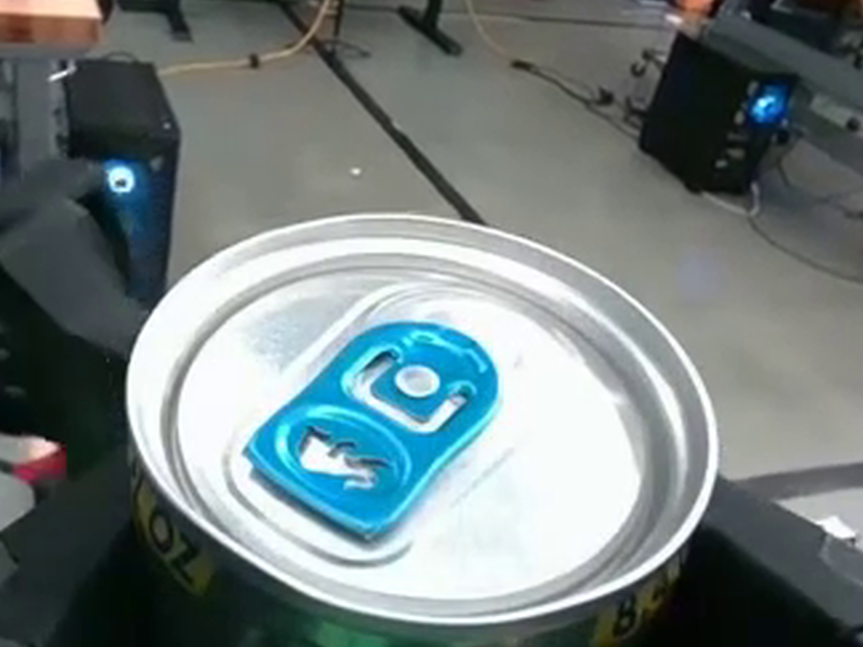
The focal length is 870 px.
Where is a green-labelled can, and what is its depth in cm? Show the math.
Location: (416, 477)
Opposite edges: (137, 512), (701, 512)
Apparent span = 701 − 137 = 564 px
Real span ≈ 4.5 cm
Depth = focal length × real span ÷ apparent span = 870 × 4.5 ÷ 564 = 6.9 cm
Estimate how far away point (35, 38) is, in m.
1.24
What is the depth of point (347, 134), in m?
3.27
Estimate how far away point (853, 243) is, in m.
3.06
